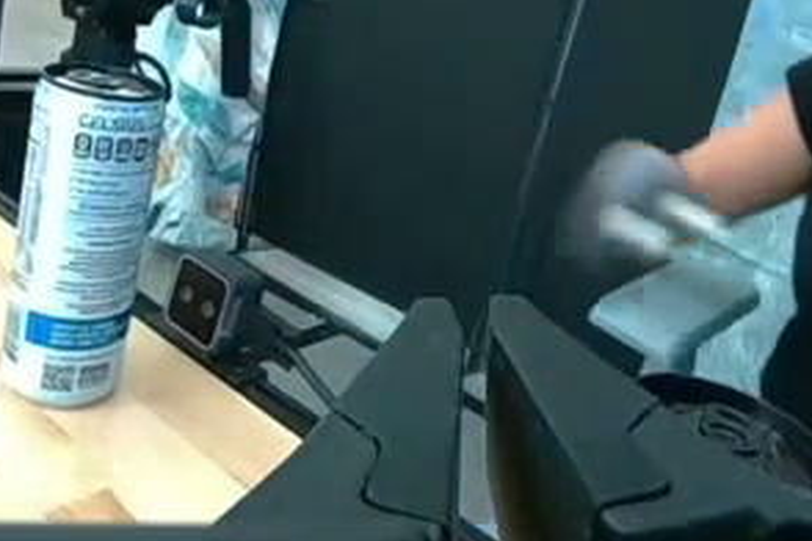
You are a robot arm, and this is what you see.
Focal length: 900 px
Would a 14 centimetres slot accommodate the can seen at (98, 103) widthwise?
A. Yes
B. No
A. Yes
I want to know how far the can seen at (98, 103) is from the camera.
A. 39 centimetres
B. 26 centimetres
A. 39 centimetres
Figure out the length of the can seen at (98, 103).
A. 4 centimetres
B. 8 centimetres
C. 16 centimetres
C. 16 centimetres
